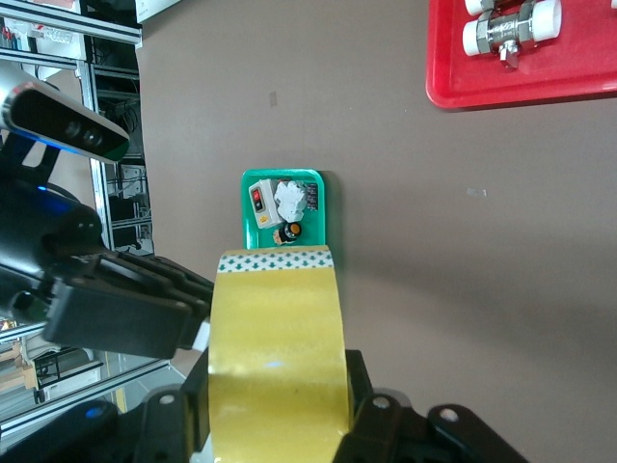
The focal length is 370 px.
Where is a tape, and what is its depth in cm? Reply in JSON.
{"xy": [277, 370], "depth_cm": 14.6}
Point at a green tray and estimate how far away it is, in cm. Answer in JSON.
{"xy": [257, 238], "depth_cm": 89.7}
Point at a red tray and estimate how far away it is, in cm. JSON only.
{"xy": [571, 65], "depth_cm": 43.7}
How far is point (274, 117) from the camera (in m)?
0.818
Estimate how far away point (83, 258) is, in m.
0.222
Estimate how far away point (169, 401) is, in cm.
11.6
